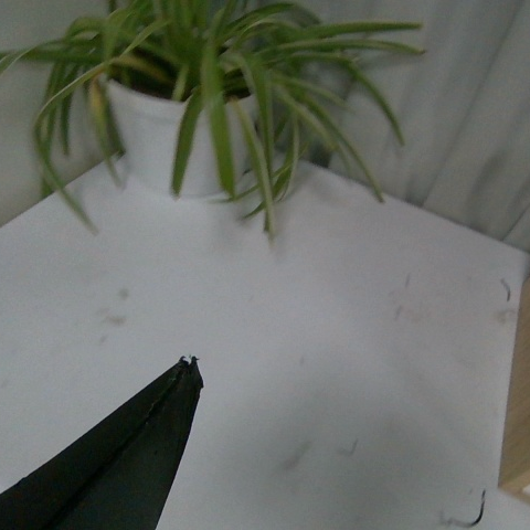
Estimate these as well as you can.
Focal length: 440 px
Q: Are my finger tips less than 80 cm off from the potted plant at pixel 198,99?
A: Yes.
